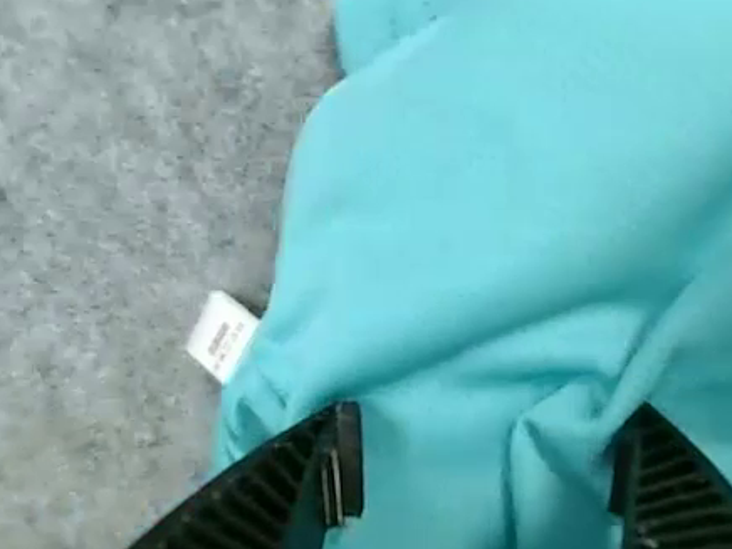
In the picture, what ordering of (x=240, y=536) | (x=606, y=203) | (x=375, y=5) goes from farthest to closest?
(x=375, y=5) > (x=606, y=203) > (x=240, y=536)

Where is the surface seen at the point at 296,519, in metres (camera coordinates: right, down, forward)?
(-0.009, 0.033, 0.101)

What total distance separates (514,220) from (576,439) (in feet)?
0.131

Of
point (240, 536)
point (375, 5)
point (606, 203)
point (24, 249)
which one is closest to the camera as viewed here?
point (240, 536)

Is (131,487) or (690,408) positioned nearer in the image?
(690,408)

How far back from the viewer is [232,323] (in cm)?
17.2

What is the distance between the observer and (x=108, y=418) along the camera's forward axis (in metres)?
0.189

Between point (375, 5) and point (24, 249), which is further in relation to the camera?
point (24, 249)

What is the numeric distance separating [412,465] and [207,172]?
0.083 m

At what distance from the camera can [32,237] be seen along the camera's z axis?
185 millimetres

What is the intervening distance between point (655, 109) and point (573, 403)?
0.052 m

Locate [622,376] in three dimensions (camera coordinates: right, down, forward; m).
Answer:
(0.045, 0.018, 0.133)

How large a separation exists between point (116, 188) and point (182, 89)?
2.8 cm

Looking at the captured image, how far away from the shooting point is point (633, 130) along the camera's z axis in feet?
0.414

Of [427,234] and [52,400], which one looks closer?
[427,234]

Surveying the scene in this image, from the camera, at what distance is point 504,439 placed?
0.140m

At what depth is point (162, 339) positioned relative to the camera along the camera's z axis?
0.184 metres

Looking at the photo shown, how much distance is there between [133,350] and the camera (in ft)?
0.609

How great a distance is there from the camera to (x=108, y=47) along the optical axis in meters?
0.177

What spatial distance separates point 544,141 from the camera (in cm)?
13.2

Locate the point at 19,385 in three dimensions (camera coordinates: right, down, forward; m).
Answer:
(-0.085, 0.027, 0.191)

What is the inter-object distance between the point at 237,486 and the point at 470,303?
0.052m
